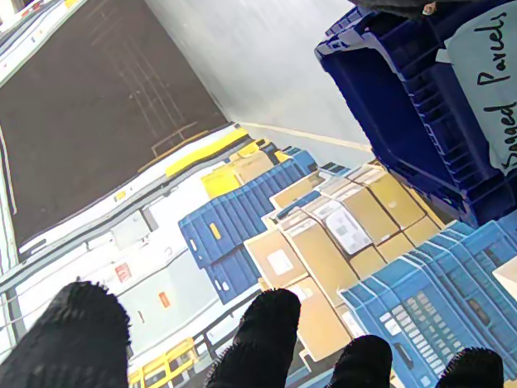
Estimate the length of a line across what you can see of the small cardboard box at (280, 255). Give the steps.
True size ≈ 5.3 cm
Opposite edges: (258, 268), (292, 248)
Apparent size = √((292 - 258)² + (268 - 248)²) = 39 px
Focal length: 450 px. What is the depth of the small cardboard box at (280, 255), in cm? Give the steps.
Distance = focal length · true size / apparent size = 450 · 5.3 / 39 = 61.2 cm
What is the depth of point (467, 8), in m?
0.34
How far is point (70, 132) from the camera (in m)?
0.82
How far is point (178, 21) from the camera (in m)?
0.85
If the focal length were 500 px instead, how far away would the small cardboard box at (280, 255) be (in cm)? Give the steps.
Distance = focal length · true size / apparent size = 500 · 5.3 / 39 = 67.9 cm
